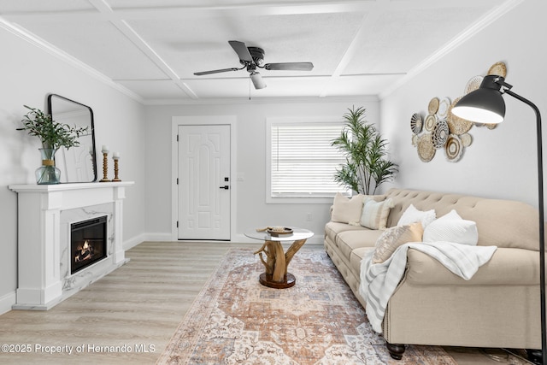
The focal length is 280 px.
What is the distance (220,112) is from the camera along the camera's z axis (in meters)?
4.69

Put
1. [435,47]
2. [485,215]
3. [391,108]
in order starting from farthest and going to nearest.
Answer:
1. [391,108]
2. [435,47]
3. [485,215]

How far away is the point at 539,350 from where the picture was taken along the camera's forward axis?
5.53ft

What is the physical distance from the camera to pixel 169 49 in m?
2.82

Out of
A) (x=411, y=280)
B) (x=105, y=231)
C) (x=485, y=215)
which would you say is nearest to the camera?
(x=411, y=280)

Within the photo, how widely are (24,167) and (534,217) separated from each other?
404cm

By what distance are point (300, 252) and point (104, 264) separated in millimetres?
2541

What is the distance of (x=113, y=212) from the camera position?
350 centimetres

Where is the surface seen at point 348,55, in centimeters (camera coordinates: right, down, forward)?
(80, -136, 296)

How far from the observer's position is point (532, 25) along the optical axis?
1925mm

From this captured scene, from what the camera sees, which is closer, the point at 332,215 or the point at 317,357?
the point at 317,357

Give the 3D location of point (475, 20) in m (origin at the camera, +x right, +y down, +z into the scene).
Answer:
(1.70, -1.36, 2.33)

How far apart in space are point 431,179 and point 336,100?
210cm

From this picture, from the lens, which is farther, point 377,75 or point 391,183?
point 391,183

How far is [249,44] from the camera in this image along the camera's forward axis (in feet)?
8.93

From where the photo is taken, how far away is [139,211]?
458 centimetres

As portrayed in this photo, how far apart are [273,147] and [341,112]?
1266 mm

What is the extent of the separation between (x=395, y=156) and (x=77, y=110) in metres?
4.15

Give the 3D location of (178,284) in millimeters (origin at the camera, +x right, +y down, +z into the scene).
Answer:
(-999, 1066, 2896)

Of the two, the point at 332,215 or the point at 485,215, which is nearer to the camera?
the point at 485,215

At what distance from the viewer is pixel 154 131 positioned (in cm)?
475

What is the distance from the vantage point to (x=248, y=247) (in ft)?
14.4

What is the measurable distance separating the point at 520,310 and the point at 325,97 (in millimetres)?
3701
